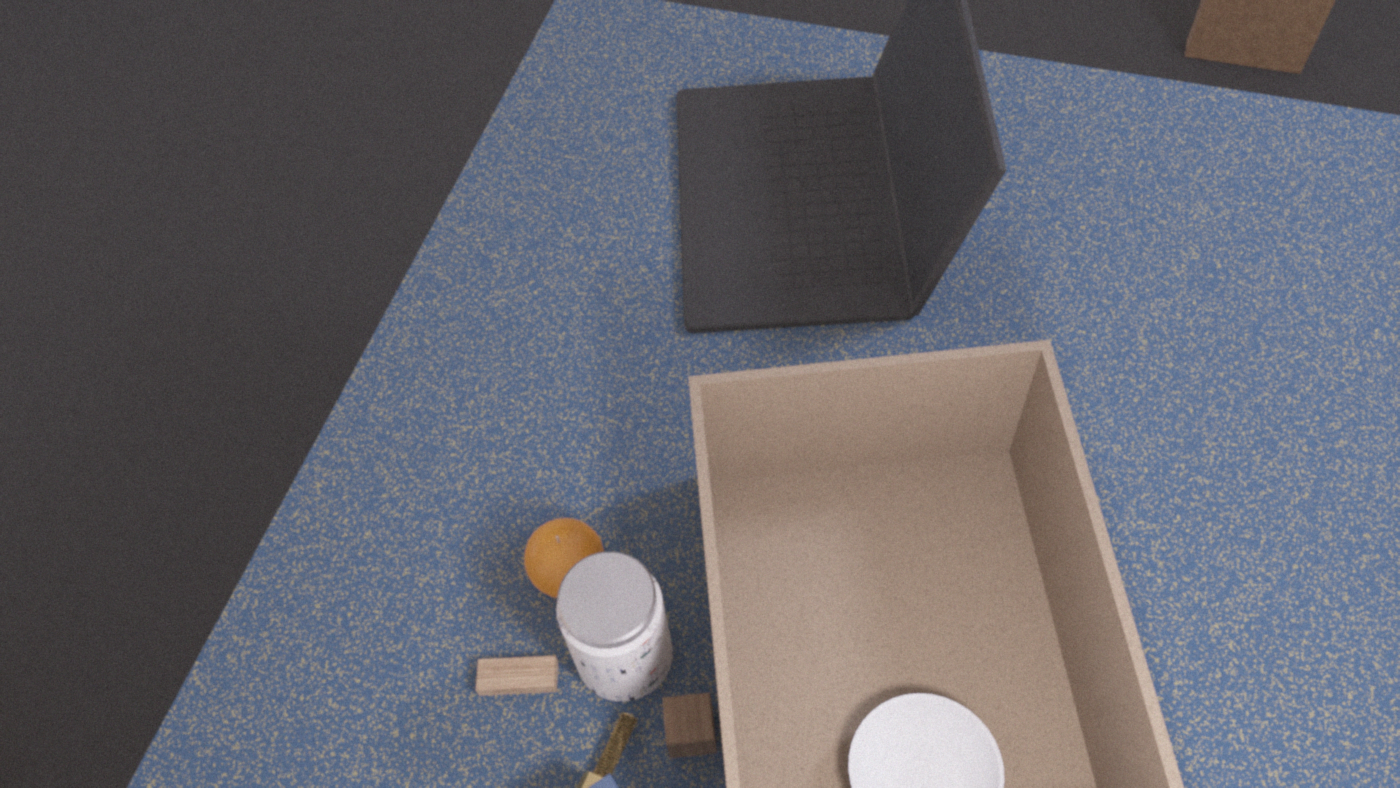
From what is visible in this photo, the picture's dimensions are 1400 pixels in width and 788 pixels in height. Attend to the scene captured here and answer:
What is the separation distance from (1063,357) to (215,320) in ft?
5.645

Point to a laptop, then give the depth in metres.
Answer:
(837,183), 1.298 metres

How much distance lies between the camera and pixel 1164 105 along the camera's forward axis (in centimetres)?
135.0

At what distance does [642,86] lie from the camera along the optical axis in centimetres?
141.5

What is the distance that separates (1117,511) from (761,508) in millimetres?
323

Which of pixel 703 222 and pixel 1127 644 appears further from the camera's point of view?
pixel 703 222

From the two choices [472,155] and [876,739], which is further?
[472,155]

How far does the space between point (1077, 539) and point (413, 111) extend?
2.024 metres

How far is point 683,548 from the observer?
1.085 m

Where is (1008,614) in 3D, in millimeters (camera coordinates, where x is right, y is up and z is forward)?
(267, -191, 1030)

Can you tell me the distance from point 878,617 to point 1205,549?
0.300 meters

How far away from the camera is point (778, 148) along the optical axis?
4.364 feet

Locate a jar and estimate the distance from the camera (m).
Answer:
[615,625], 0.907 m

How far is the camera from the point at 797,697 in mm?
1001

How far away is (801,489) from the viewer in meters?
1.107

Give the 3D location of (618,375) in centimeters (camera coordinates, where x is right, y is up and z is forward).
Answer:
(-8.2, 1.9, 119.2)

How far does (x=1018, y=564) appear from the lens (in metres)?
1.054

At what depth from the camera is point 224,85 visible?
266.1 cm

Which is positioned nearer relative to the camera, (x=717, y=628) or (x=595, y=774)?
(x=717, y=628)
